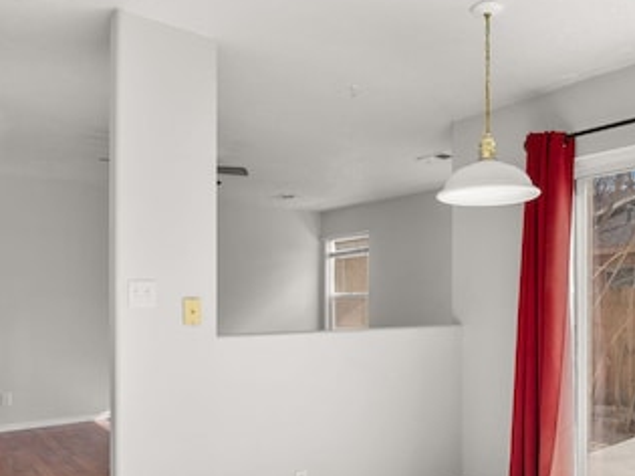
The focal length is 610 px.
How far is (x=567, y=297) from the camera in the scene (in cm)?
339

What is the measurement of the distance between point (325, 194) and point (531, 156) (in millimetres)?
4318

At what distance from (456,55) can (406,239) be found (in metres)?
4.54

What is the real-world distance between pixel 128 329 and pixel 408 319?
5270 millimetres

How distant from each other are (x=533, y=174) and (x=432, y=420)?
171 cm

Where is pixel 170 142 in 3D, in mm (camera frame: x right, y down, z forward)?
(-665, -431, 3010)

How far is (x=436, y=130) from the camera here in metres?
4.72

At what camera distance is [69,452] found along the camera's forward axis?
17.6ft

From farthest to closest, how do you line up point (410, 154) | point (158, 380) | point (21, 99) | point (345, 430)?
point (410, 154) > point (21, 99) > point (345, 430) > point (158, 380)

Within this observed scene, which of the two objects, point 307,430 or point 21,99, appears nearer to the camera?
point 307,430

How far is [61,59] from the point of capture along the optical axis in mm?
3591

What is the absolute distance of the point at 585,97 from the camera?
139 inches

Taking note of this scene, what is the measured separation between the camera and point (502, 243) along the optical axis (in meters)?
3.88

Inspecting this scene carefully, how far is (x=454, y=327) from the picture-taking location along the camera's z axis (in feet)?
13.5

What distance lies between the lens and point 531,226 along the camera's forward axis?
11.5 feet

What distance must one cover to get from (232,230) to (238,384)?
542 centimetres

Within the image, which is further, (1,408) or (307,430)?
(1,408)

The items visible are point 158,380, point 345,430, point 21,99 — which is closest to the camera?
point 158,380

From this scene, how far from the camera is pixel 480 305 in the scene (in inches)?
158

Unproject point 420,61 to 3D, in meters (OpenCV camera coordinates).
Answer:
(0.57, -0.94, 3.38)

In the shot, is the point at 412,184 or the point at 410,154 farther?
the point at 412,184

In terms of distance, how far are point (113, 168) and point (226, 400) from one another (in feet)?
3.98

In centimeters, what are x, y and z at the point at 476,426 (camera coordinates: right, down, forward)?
(110, 129, 397)
